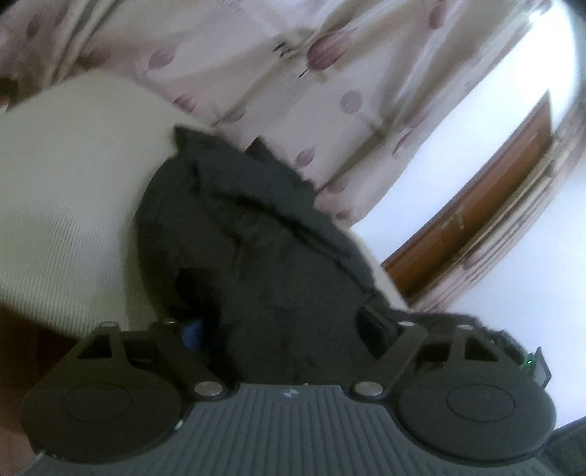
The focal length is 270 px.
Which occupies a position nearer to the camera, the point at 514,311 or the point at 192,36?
the point at 192,36

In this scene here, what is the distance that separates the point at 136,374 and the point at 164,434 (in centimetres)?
2.3

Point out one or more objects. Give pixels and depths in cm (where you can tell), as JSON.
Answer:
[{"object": "large black padded garment", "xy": [256, 238]}, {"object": "cream bed cover", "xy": [62, 190], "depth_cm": 18.6}]

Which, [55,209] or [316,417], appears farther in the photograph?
[55,209]

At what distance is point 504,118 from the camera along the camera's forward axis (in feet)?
3.29

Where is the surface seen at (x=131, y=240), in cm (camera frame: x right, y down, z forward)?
(-14.6, -0.6, 22.5)

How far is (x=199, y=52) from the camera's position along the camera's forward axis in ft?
1.73

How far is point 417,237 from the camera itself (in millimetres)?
1371

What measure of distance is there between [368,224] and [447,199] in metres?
0.52

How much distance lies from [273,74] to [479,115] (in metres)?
1.02

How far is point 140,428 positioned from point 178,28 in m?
0.73

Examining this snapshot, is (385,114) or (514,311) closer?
(385,114)

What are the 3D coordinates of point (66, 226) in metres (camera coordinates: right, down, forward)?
(-0.185, -0.017, 0.172)

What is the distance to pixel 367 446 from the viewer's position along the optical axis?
1.66 inches

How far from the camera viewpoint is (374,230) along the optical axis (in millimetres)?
1231

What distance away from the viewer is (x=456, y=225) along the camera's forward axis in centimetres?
141.6

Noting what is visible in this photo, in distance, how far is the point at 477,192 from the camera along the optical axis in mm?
1287

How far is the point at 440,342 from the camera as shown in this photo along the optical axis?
0.08 metres
